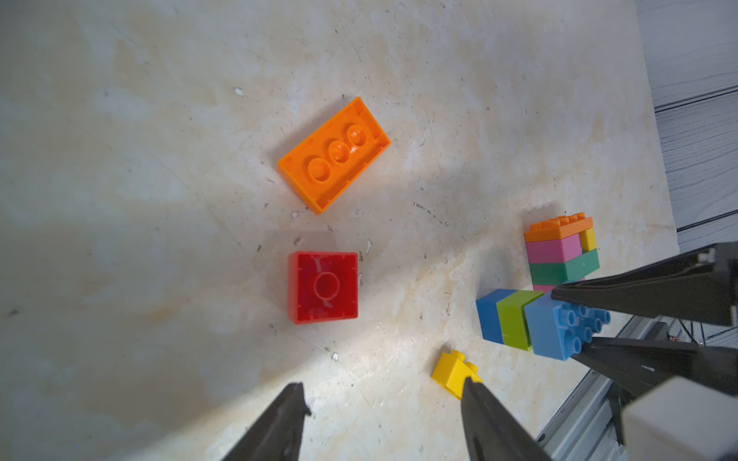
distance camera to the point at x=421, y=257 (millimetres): 181
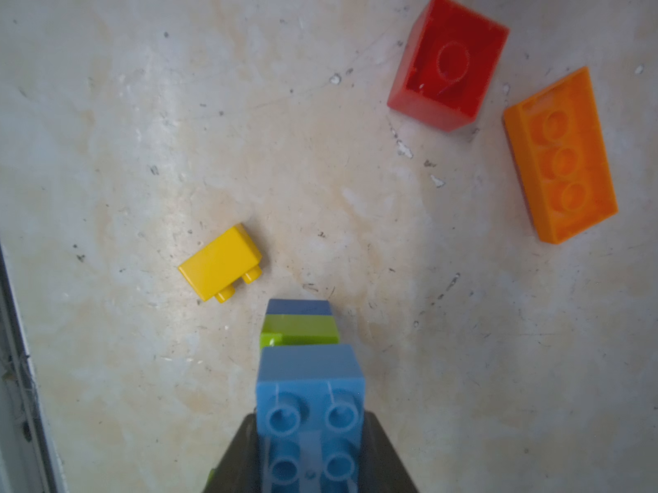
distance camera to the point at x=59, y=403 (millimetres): 137
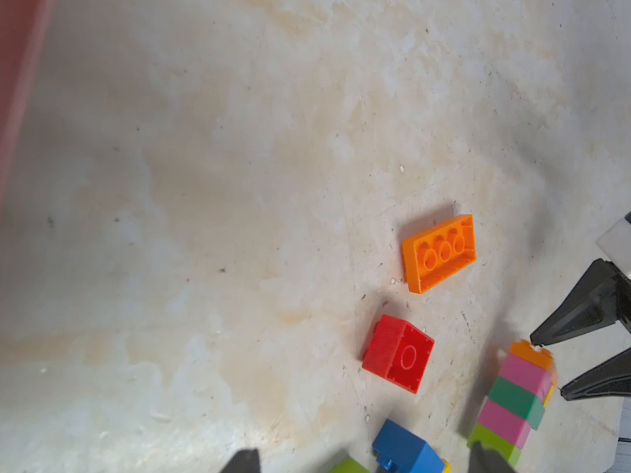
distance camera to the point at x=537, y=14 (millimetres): 307
